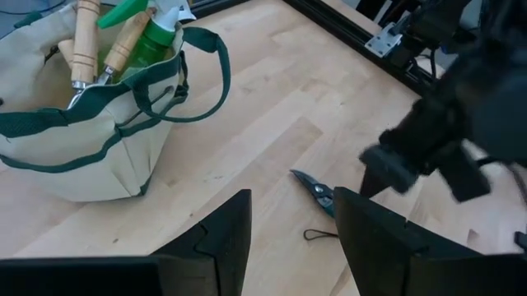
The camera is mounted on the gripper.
**If the green spray bottle at 152,37 were mistakenly moved to exactly where the blades at 317,191 is, would it shift to the right or left?**
right

**Panning a tight window horizontally from the blades at 317,191 toward the green spray bottle at 152,37: is that a pan to the right or left?**
left

**If a level laser beam moves upward across the image from its bottom, which of the green spray bottle at 152,37 or the blades at 317,191 does it cross first?**
the blades

